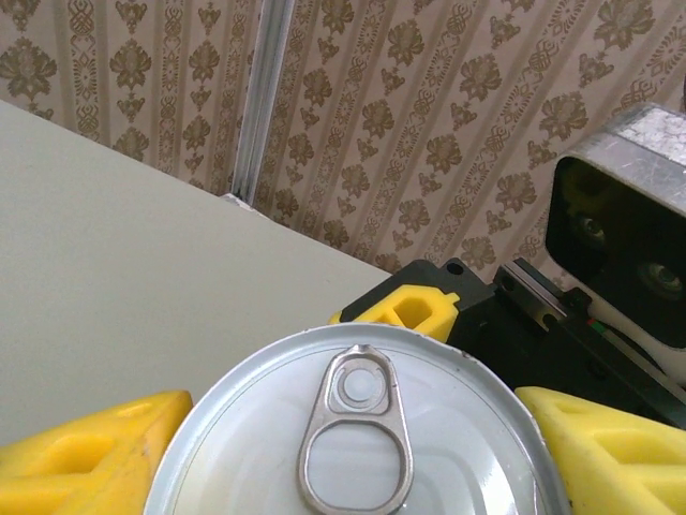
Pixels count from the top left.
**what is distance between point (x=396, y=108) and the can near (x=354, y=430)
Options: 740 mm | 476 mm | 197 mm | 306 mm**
740 mm

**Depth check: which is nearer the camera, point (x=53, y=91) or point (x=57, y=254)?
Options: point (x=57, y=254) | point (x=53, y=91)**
point (x=57, y=254)

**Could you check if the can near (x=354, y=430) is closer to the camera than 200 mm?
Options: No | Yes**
Yes

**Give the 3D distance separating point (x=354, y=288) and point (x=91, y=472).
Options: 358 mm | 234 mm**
234 mm

